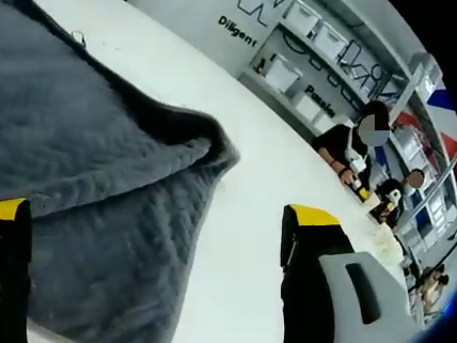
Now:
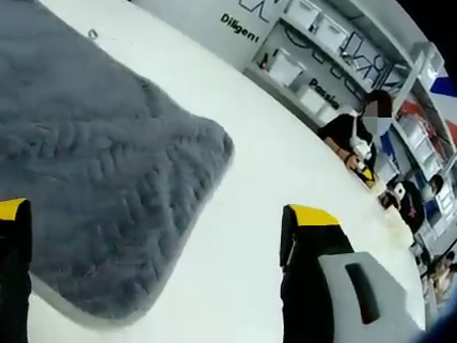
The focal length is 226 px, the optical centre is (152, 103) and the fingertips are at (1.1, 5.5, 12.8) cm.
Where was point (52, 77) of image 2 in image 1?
[41, 92]
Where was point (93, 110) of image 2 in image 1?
[83, 131]
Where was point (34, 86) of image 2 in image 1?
[19, 103]
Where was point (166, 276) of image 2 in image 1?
[178, 311]
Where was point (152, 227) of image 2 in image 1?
[160, 265]
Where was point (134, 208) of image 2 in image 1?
[139, 247]
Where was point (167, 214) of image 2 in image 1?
[170, 249]
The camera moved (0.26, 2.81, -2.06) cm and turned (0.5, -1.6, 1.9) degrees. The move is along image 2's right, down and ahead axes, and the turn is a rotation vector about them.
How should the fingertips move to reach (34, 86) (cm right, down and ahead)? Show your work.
In image 1: (19, 103)
Lens distortion: too large to triangulate
Depth by eye ≈ 25.0 cm
Right of the camera ≈ -14.5 cm
Down from the camera ≈ -2.2 cm
Offset = (right, down, depth) - fingertips = (-14.5, -2.2, 25.0) - (1.1, 5.5, 12.8) = (-15.6, -7.7, 12.2) cm
Is that point where the fingertips would close? no
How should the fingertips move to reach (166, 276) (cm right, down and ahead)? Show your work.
In image 1: (178, 311)
Lens distortion: too large to triangulate
Depth by eye ≈ 14.0 cm
Right of the camera ≈ 1.1 cm
Down from the camera ≈ 13.6 cm
Offset = (right, down, depth) - fingertips = (1.1, 13.6, 14.0) - (1.1, 5.5, 12.8) = (0.0, 8.1, 1.2) cm
Is that point where the fingertips would close? no
